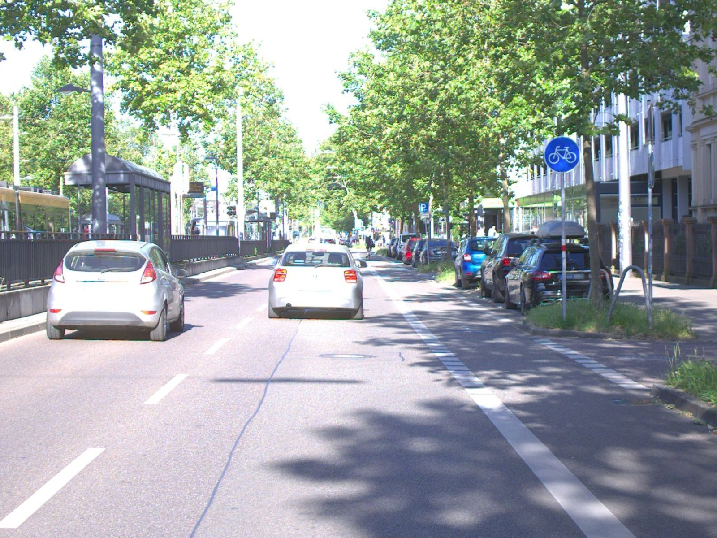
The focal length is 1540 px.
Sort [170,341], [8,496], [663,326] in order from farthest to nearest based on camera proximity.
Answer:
[663,326] → [170,341] → [8,496]

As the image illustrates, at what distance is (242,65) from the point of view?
57160 mm

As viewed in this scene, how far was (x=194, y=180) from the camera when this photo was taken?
180ft

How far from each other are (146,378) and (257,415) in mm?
3170

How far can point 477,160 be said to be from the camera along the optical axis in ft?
159

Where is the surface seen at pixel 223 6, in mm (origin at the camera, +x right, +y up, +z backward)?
(-5031, 9709, -57220)

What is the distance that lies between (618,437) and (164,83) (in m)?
47.7

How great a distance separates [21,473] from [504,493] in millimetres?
3106

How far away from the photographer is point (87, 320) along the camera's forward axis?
20940 millimetres

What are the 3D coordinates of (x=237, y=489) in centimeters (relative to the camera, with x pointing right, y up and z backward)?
(-74, -134, -939)

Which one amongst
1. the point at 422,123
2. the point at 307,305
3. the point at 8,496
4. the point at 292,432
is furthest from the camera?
the point at 422,123

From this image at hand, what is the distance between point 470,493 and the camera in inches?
368

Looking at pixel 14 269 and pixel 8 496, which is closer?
pixel 8 496

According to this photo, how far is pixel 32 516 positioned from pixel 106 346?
1193cm

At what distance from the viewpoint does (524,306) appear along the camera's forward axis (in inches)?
1276

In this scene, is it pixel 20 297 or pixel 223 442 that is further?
pixel 20 297

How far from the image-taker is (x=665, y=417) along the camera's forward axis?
13.4 m

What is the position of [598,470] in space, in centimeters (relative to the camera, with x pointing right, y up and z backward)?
(161, -134, -1030)

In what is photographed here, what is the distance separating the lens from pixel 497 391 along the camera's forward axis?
1536 centimetres

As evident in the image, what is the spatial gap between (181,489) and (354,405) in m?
4.77

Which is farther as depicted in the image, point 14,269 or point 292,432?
point 14,269

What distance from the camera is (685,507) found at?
897 cm

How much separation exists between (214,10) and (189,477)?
4884cm
